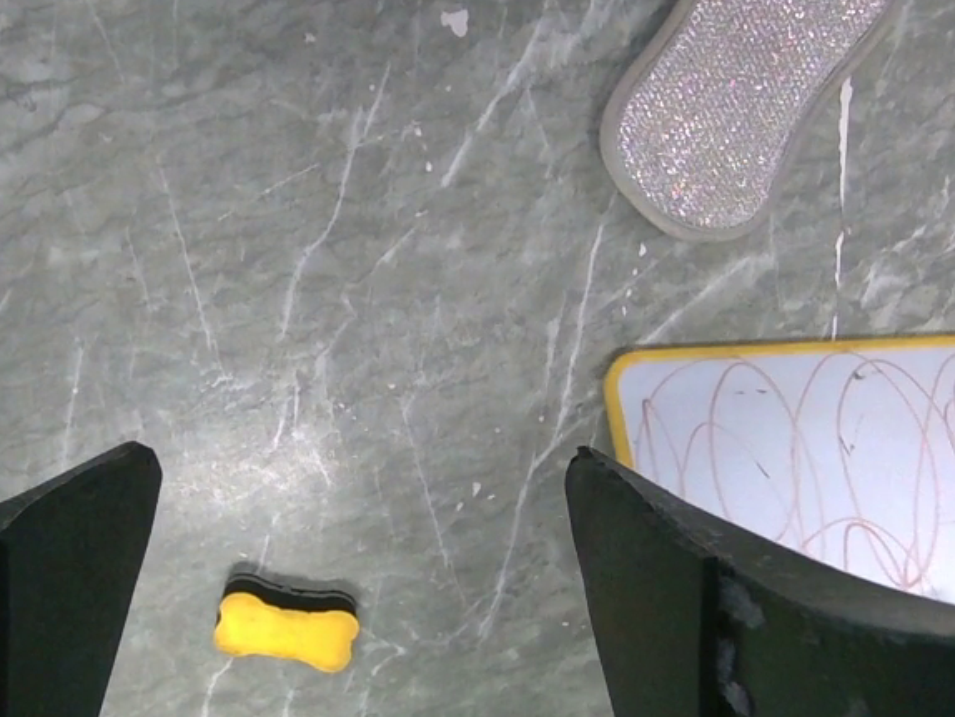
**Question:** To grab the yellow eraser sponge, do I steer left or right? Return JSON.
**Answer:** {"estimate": "left"}

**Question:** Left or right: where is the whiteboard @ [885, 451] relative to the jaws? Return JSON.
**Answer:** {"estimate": "right"}

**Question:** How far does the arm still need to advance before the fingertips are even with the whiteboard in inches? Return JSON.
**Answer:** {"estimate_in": 5.2}

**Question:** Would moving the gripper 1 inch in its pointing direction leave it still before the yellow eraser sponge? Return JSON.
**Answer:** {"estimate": true}

